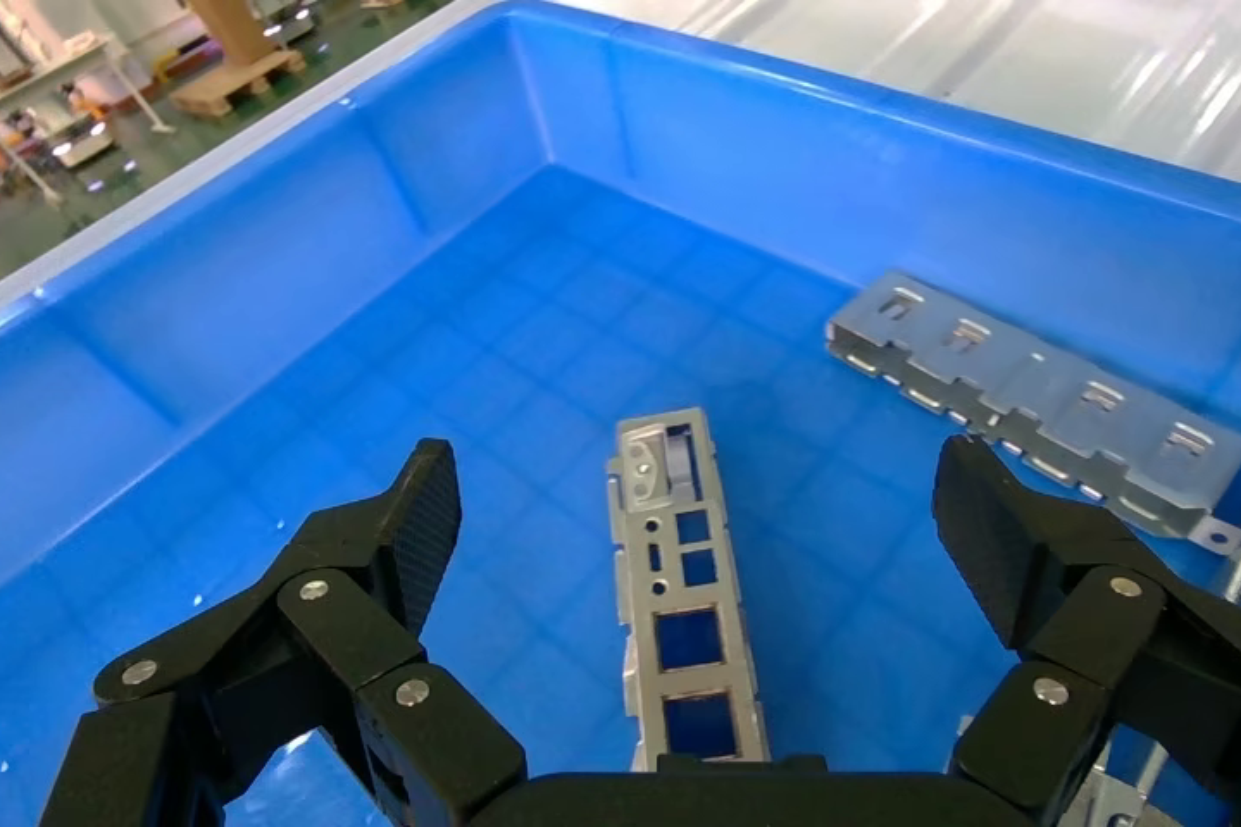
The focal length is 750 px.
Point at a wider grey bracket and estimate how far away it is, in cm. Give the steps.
Location: (1040, 393)
Opposite edges: (1021, 457), (1071, 351)
Apparent size = √((1071 − 1021)² + (457 − 351)²) = 117 px
Physical size ≈ 3.5 cm
Depth = focal length × physical size / apparent size = 750 × 3.5 / 117 = 22.4 cm
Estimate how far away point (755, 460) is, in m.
0.232
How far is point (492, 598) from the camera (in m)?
0.218
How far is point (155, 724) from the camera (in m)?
0.083
